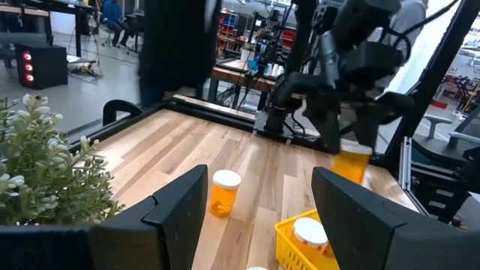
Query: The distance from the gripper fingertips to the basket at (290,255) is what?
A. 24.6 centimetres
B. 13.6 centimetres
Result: A
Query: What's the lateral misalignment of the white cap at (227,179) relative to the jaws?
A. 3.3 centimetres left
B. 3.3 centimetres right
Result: A
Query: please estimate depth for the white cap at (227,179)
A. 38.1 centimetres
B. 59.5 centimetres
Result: A
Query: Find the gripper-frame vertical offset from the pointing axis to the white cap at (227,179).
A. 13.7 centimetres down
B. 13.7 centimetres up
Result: A
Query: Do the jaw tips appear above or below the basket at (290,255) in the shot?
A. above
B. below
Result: A
